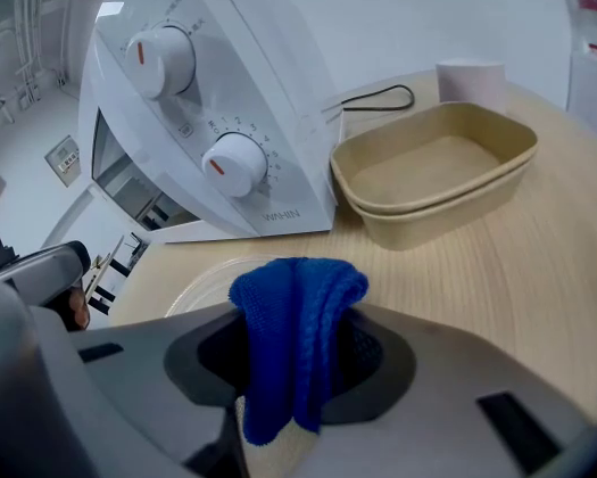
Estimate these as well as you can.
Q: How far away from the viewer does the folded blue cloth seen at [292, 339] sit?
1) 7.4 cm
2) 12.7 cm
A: 1
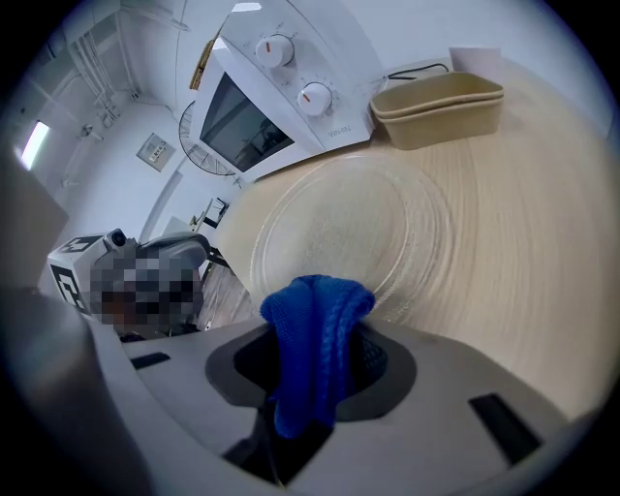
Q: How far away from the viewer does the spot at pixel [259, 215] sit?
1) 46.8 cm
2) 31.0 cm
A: 2
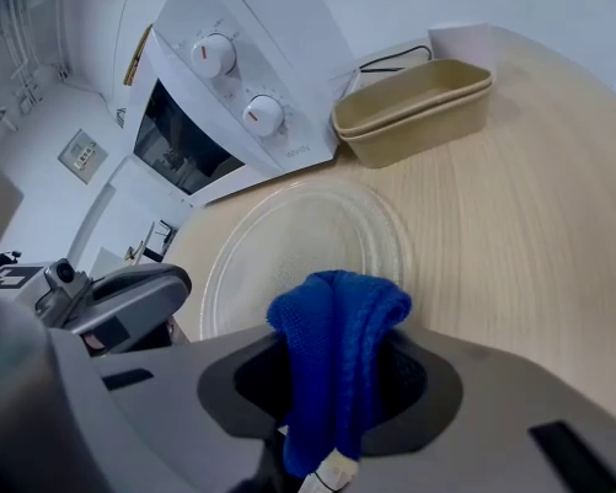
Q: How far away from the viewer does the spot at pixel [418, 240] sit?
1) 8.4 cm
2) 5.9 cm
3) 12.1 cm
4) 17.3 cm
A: 3
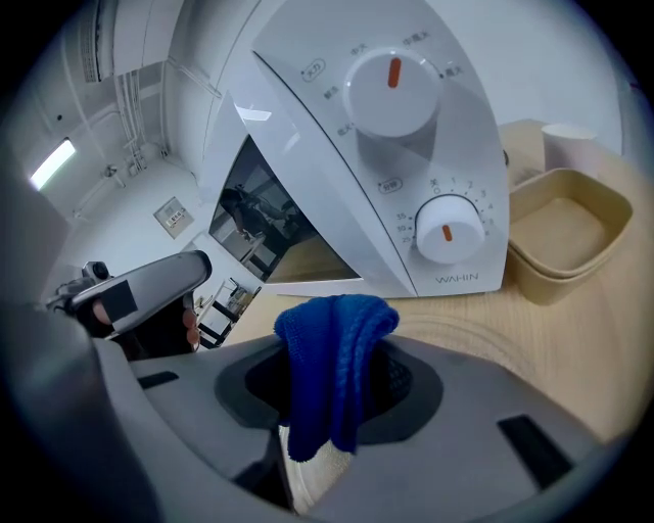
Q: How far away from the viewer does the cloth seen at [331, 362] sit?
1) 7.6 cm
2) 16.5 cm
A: 1
